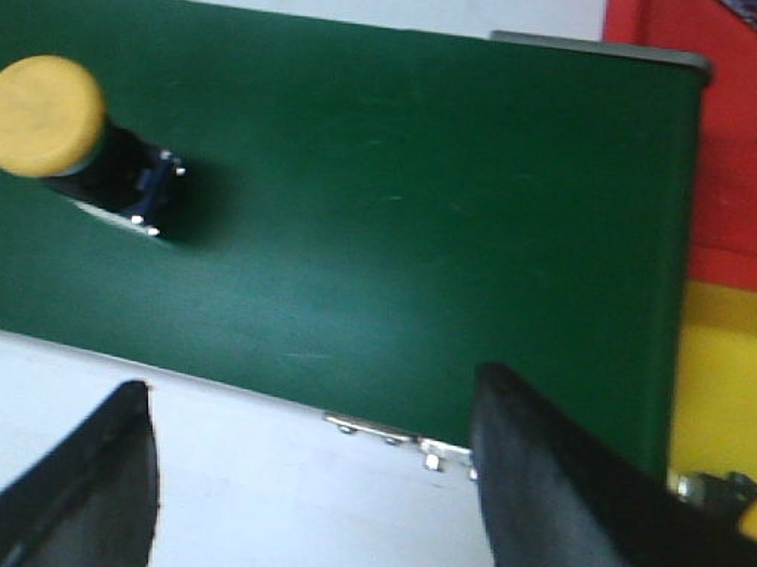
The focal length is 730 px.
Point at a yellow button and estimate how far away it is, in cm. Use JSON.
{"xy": [40, 110], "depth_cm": 20.1}
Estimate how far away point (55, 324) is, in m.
0.275
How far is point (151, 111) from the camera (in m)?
0.293
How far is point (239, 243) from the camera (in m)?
0.274
